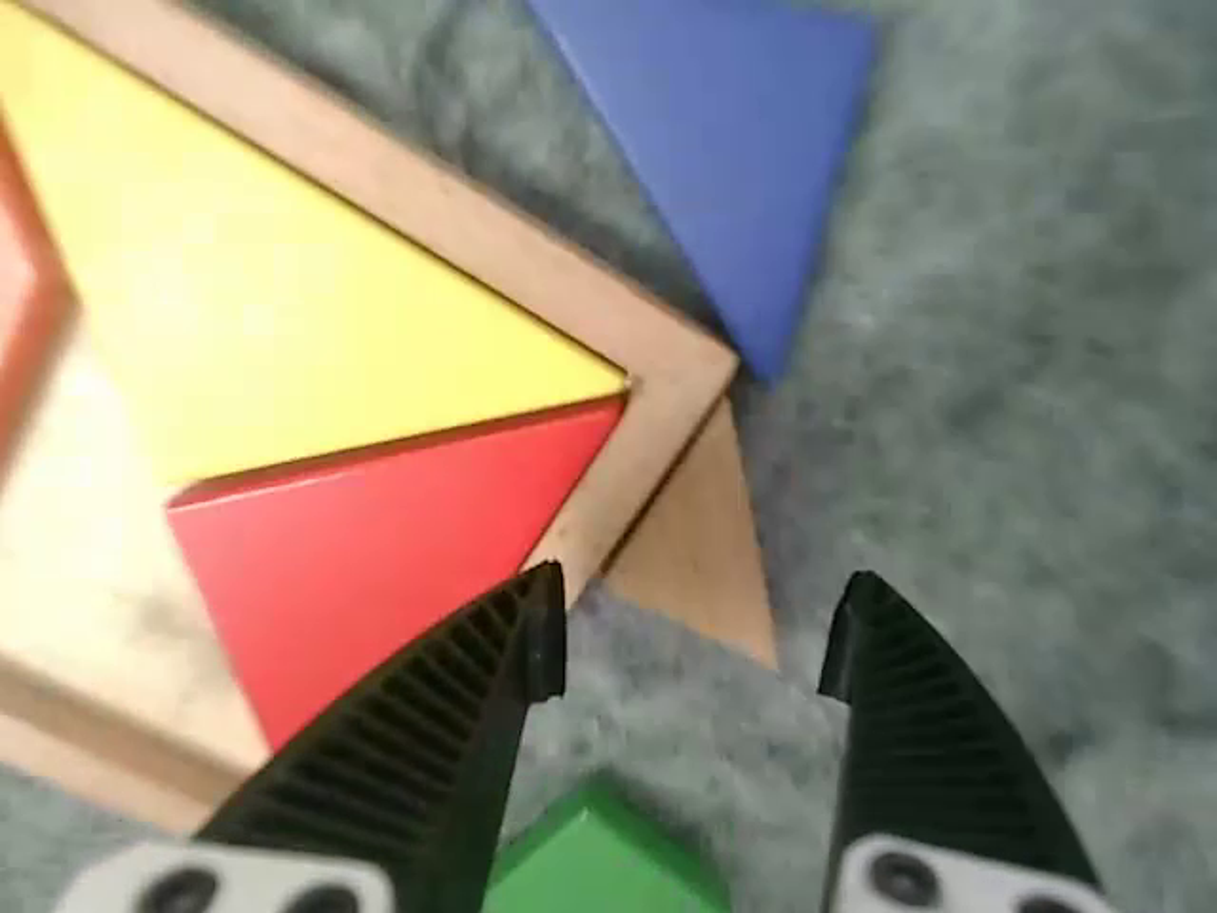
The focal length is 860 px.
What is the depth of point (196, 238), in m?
0.115
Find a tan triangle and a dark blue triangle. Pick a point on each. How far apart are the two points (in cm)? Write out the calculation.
Tan triangle: pixel (695, 541), depth: about 13.5 cm
Dark blue triangle: pixel (733, 143), depth: about 11.1 cm
Difference in the image plane: about 5.4 cm
Depth difference = 13.5 - 11.1 = 2.4 cm
Distance = sqrt(difference in the image plane^2 + depth difference^2) = sqrt(5.4^2 + 2.4^2) = 5.9 cm
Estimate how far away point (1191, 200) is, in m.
0.121
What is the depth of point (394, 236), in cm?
11.5
